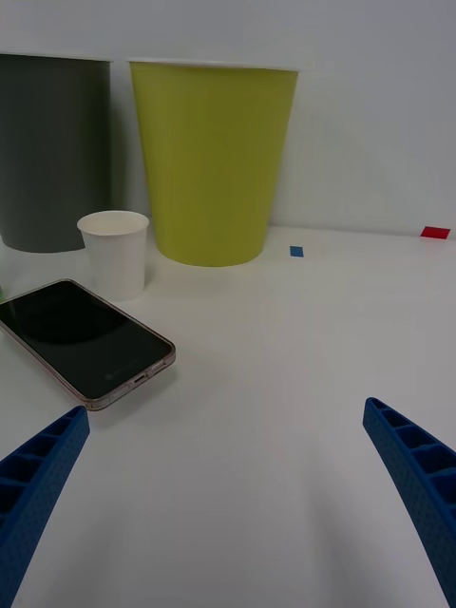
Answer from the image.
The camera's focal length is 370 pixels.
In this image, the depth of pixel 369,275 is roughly 20 in.
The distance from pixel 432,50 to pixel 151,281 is 19 in.
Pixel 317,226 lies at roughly 25 in from the camera.
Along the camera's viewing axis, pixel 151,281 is 18 in out.
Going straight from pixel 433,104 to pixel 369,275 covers 11 in.
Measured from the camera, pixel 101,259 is 15 in away.
